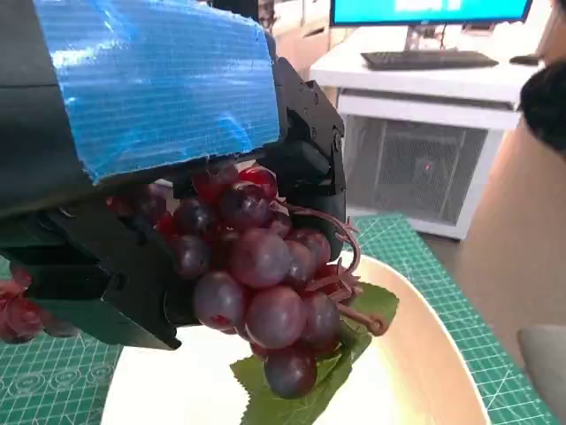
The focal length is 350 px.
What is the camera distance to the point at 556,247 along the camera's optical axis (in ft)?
4.587

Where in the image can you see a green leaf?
(325,382)

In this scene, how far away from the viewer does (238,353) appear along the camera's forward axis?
0.293 meters

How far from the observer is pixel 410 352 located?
27.6 cm

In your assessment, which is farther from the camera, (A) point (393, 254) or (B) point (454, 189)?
(B) point (454, 189)

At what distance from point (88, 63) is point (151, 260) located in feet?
0.177

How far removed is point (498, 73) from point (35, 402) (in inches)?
47.85

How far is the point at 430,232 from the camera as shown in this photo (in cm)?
149.4

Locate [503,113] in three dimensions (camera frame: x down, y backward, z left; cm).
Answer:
(-28.2, -96.2, -62.1)

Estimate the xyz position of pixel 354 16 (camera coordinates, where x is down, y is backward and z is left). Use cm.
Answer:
(-59.8, -103.9, -21.8)

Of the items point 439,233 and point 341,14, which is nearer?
point 341,14

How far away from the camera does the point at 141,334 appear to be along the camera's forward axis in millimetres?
91

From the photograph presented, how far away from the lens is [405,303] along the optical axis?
0.287 meters

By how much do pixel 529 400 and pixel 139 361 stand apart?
29.3 centimetres

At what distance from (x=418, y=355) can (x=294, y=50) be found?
7.645 ft

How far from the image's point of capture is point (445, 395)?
0.773 ft

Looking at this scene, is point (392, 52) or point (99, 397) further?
point (392, 52)

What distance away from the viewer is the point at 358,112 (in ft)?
3.593
